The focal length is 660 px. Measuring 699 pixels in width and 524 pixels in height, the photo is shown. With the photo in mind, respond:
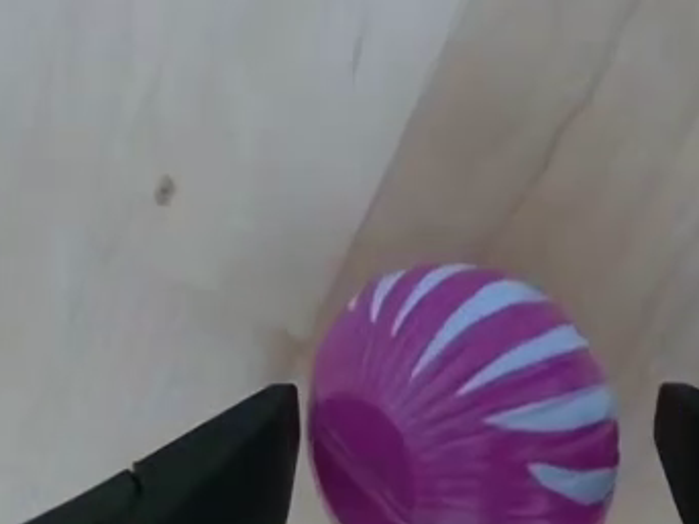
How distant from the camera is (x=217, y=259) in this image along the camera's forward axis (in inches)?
5.34

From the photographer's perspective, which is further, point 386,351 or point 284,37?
point 284,37

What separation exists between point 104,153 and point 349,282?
5.4 cm

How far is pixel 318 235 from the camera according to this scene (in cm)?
13.1

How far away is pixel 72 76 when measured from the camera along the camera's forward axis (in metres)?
0.135

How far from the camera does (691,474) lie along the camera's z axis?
0.087 m

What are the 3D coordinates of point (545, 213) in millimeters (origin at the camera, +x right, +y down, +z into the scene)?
(37, -9, 123)

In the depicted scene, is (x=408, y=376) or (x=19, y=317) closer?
(x=408, y=376)

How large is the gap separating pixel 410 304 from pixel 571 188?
0.043 meters

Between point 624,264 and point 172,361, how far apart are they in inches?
3.69

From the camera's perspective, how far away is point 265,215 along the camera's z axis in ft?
0.434

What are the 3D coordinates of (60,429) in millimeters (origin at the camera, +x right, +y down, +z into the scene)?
(-62, 37, 148)

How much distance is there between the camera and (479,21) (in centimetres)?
12.0

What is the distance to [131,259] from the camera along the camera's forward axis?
0.139 metres

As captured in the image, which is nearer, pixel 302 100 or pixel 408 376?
pixel 408 376

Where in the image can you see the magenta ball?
(463, 437)

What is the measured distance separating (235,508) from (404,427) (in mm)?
26

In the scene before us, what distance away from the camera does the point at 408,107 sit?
12.4 cm
